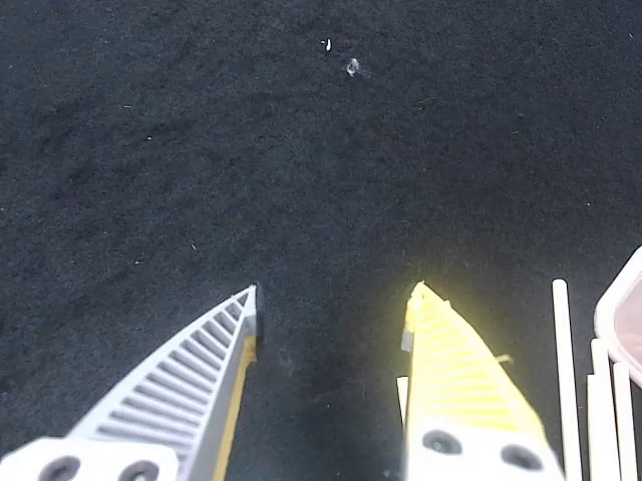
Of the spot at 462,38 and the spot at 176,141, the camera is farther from the spot at 462,38.
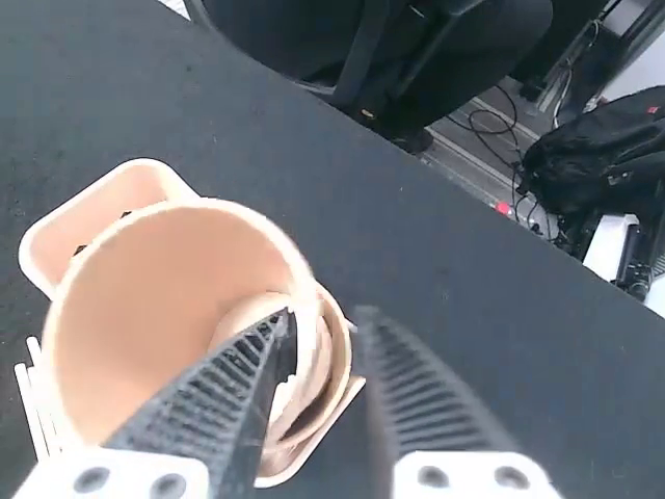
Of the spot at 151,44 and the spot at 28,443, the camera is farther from the spot at 151,44.
